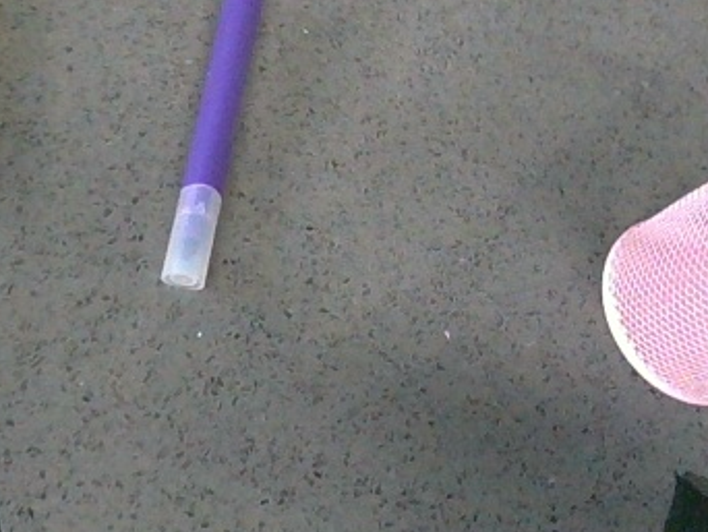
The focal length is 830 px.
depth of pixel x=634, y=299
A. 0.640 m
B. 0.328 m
B.
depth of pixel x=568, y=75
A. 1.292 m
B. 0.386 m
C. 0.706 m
B.
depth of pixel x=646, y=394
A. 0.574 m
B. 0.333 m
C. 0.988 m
B.
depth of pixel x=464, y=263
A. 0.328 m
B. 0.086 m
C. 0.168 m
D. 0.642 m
A.
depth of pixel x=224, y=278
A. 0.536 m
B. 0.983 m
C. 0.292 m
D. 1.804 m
C.
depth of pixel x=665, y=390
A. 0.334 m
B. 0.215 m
A.
